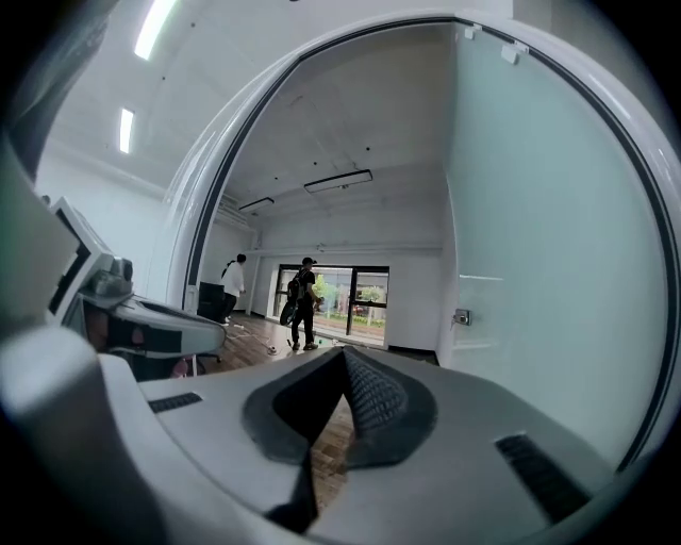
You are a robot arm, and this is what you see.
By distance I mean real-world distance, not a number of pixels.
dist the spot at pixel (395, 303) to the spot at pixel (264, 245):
15.1 feet
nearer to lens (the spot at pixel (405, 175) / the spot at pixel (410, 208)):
The spot at pixel (405, 175)
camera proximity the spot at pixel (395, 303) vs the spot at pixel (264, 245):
The spot at pixel (395, 303)
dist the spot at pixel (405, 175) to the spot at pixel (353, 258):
7.1 feet
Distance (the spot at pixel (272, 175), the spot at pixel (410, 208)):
10.2 feet
